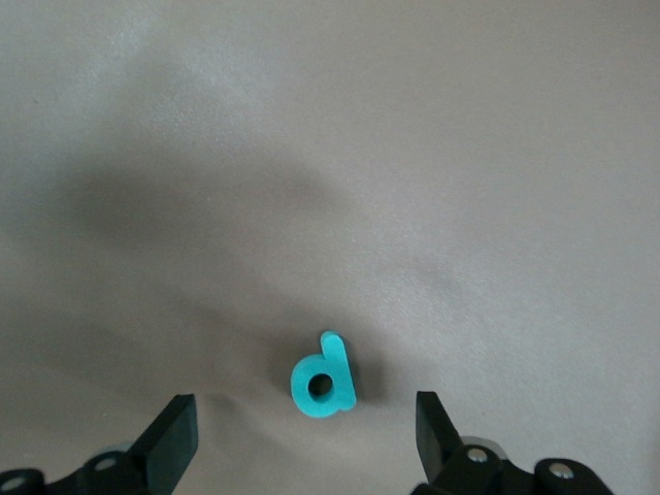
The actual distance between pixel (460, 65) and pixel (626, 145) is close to 8cm.
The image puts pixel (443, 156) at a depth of 16cm.
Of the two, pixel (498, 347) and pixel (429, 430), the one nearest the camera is pixel (429, 430).
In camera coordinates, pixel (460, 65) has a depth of 16cm.
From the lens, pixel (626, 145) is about 17cm away.
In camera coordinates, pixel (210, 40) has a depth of 15cm.
